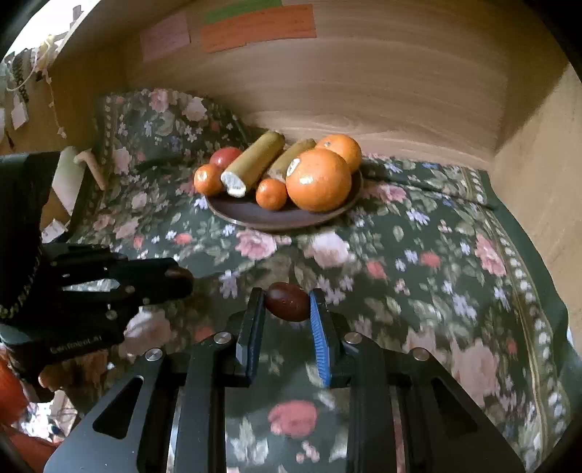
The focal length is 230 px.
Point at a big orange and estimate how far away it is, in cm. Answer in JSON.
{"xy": [318, 179], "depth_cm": 19.5}
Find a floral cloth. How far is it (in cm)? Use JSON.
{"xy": [418, 254], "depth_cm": 18.8}
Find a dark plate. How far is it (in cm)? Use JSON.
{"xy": [255, 214], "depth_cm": 23.6}
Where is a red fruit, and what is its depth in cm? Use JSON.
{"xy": [225, 156], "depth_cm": 24.8}
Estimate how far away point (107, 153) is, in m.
0.31
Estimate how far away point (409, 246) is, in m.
0.20
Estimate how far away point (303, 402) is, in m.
0.11
